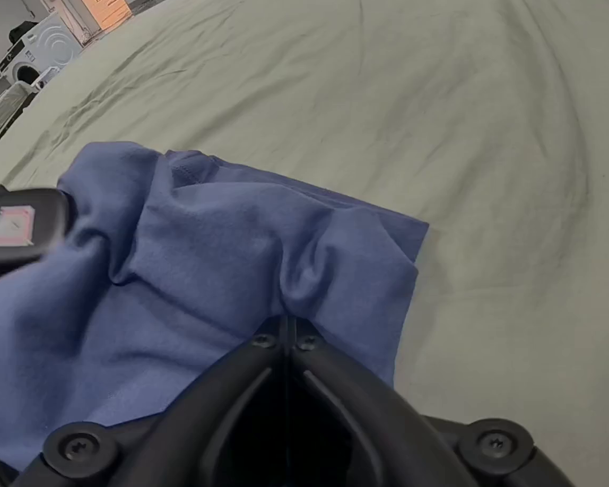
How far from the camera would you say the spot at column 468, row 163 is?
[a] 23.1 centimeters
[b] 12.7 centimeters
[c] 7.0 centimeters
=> b
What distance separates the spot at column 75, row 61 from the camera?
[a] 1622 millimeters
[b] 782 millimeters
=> b
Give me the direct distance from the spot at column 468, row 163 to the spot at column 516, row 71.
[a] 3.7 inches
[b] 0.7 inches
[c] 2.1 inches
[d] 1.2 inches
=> a
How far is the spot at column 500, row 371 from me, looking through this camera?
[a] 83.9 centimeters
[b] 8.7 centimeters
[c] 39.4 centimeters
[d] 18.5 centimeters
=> b
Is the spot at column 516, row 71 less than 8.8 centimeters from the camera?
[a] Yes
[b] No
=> b
